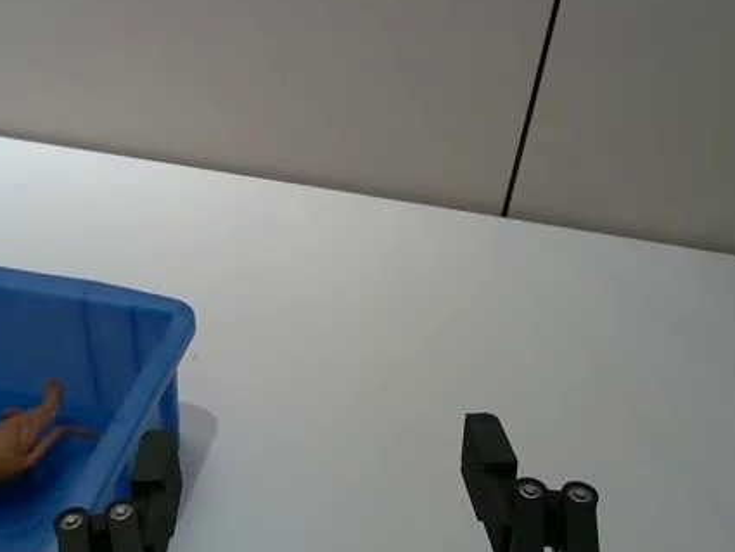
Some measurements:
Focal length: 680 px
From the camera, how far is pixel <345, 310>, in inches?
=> I'd say 16.4 in.
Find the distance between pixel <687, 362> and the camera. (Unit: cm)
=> 41.3 cm, roughly.
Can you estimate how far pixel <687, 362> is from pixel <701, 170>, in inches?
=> Roughly 6.0 in.
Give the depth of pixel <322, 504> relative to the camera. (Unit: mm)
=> Somewhere near 302 mm.
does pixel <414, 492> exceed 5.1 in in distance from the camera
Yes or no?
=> Yes
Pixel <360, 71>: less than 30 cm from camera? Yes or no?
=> No
